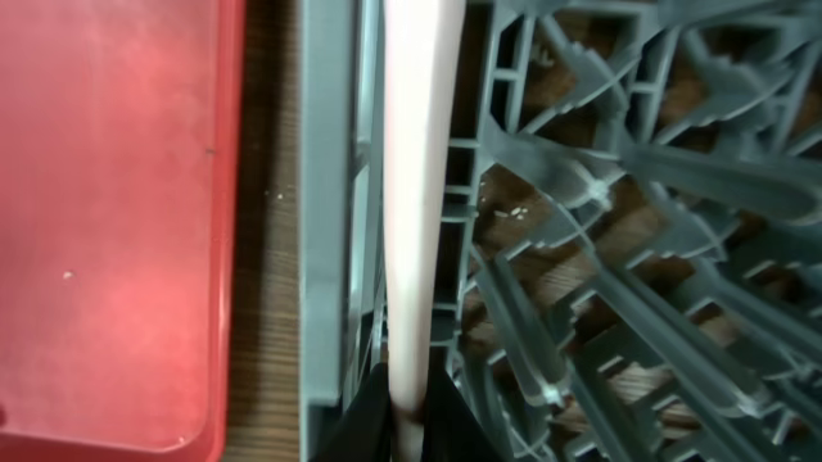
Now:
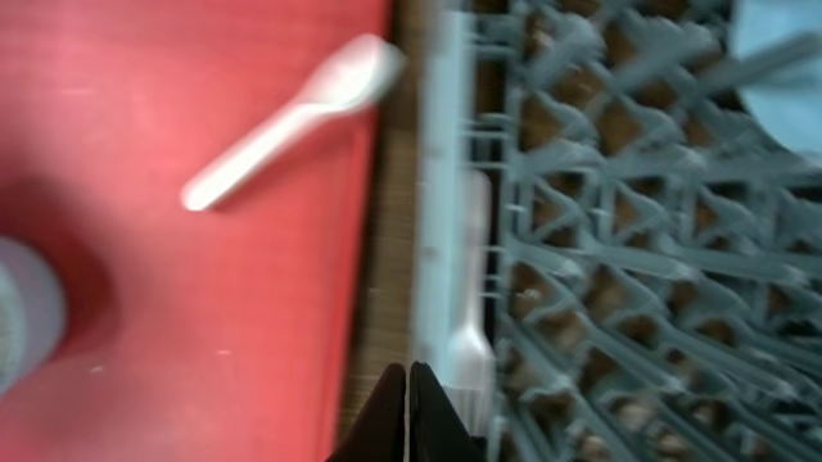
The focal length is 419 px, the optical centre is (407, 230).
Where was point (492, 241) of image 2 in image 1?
[463, 135]
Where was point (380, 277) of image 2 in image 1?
[288, 181]
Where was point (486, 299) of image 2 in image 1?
[446, 223]
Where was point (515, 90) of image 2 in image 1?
out of view
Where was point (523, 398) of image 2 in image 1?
[489, 356]
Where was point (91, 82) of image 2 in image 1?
out of view
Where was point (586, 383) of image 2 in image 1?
[579, 339]
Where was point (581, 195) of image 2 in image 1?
[614, 58]
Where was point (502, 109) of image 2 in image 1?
out of view
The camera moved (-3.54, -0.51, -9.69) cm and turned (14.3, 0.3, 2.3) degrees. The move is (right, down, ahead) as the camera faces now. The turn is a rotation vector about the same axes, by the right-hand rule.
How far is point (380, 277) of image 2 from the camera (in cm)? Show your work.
Match in image 1: (288, 181)
Lens distortion: small
Without the rotation = (288, 181) rotated by (-14.3, -0.3, -2.3) degrees = (285, 291)
Disparity in x = 285 − 380 = -95 px
Pixels from centre = 285 − 407 = -122 px
Depth = (focal length × move right − pixels from centre × move ahead) / disparity = (419 × (-3.54) − (-122) × (-9.69)) / (-95) = (-1483.26 − 1182.18) / (-95) = -2665.44 / (-95) = 28.1 cm
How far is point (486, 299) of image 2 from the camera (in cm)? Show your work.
Match in image 1: (446, 223)
Lens distortion: small
Without the rotation = (446, 223) rotated by (-14.3, -0.3, -2.3) degrees = (447, 328)
Disparity in x = 447 − 486 = -39 px
Pixels from centre = 447 − 407 = 40 px
Depth = (focal length × move right − pixels from centre × move ahead) / disparity = (419 × (-3.54) − 40 × (-9.69)) / (-39) = (-1483.26 − (-387.6)) / (-39) = -1095.66 / (-39) = 28.1 cm
